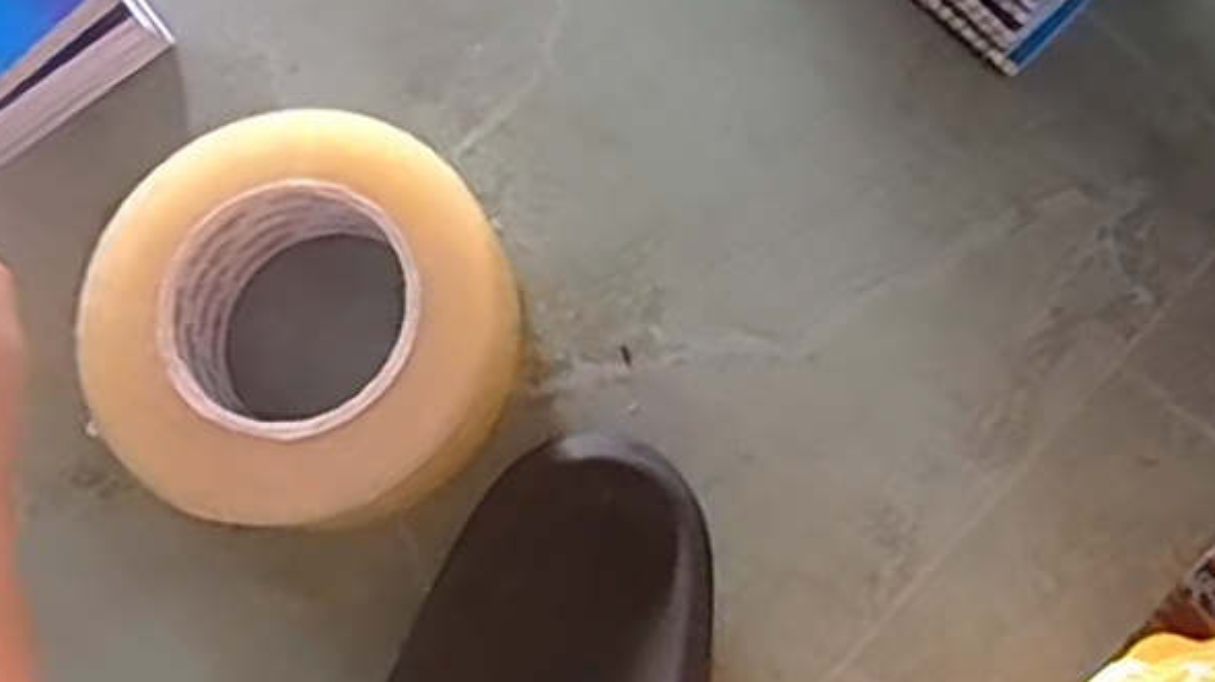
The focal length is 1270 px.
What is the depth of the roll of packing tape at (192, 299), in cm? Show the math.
Endpoints: (74, 316), (523, 316)
True span ≈ 14.6 cm
Apparent span = 523 − 74 = 449 px
Distance from the camera = focal length × true span / apparent span = 1270 × 14.6 / 449 = 41.3 cm
